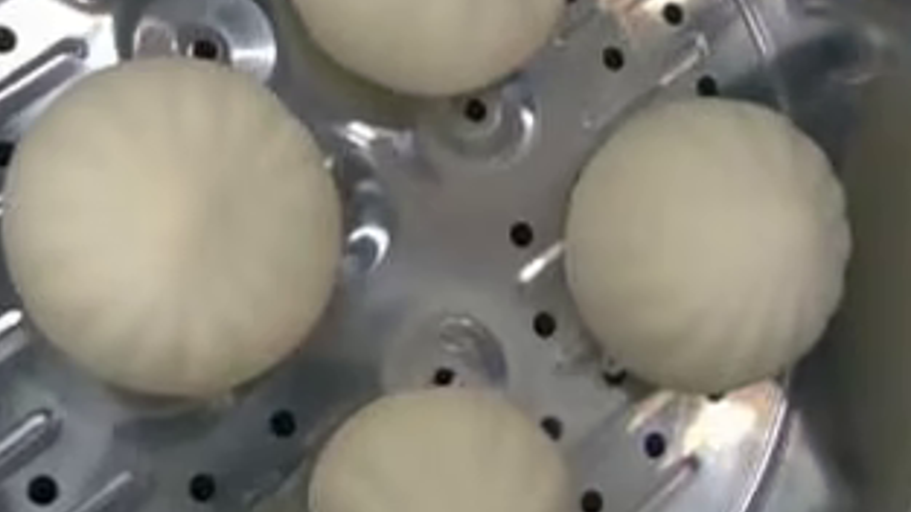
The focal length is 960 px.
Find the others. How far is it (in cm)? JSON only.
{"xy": [173, 225], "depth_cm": 20.0}
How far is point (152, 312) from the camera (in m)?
0.202
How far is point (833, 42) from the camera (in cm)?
24.1
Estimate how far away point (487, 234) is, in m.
0.246
